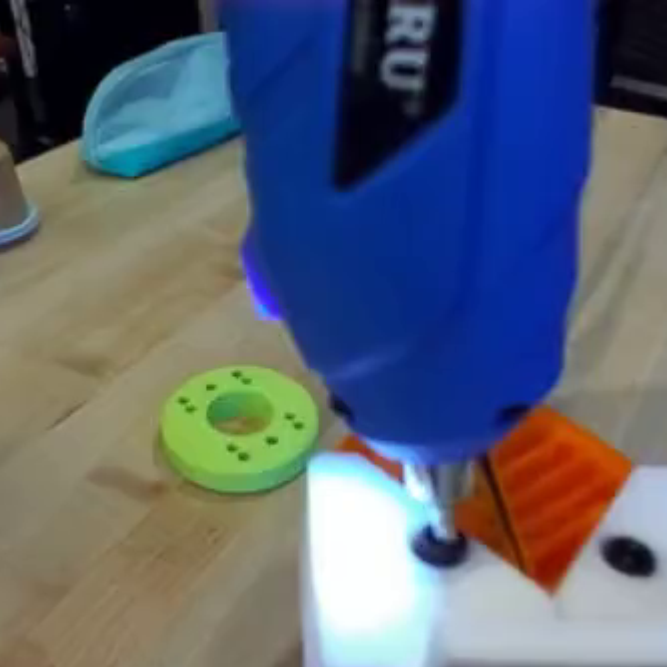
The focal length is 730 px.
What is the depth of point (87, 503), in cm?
38.2
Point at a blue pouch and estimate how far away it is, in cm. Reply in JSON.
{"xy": [161, 111], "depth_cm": 70.6}
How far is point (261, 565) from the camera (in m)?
0.35
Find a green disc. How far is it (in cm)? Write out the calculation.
Location: (241, 413)
Opposite edges: (161, 430), (317, 430)
Apparent size = 317 − 161 = 156 px
Physical size ≈ 8.5 cm
Distance from the camera = focal length × physical size / apparent size = 730 × 8.5 / 156 = 39.8 cm
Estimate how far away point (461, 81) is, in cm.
10.1
